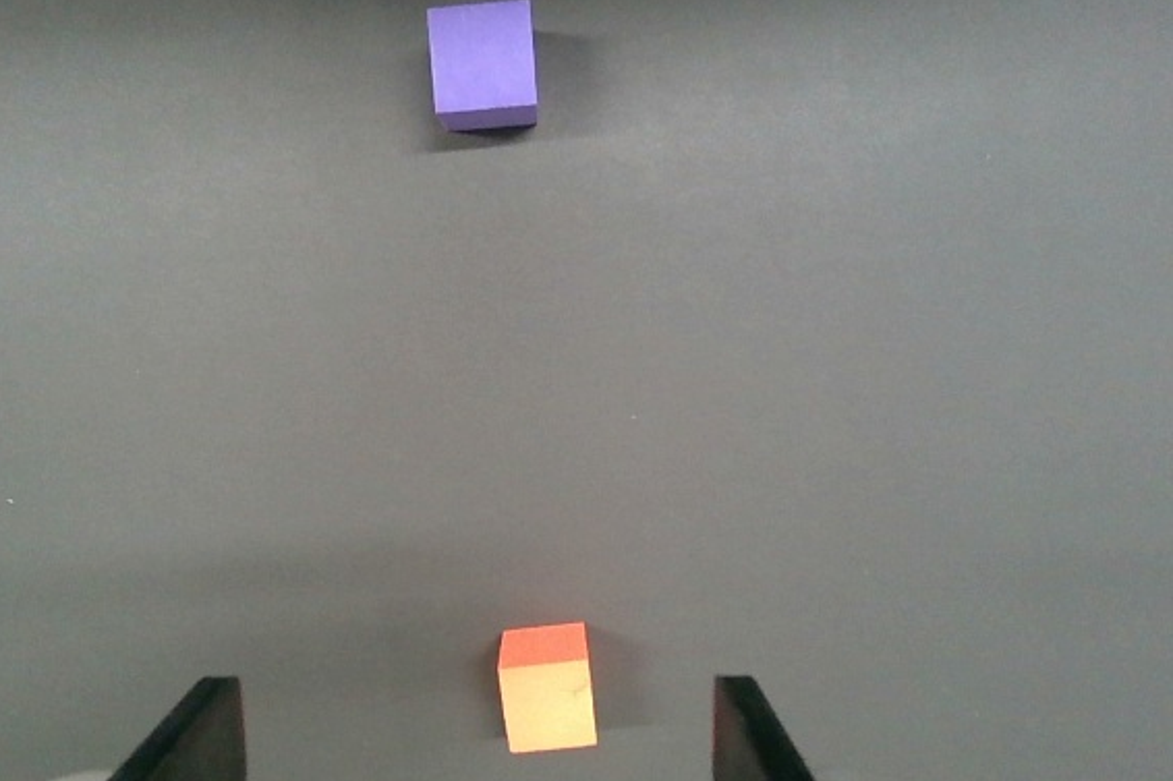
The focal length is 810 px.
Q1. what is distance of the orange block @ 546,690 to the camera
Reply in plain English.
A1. The z-distance from the camera to the orange block @ 546,690 is 54.3 centimeters.

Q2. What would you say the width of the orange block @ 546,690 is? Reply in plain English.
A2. The orange block @ 546,690 has a width of 6.2 centimeters.

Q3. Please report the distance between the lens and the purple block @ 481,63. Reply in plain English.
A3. The purple block @ 481,63 has a depth from the camera of 47.7 centimeters.

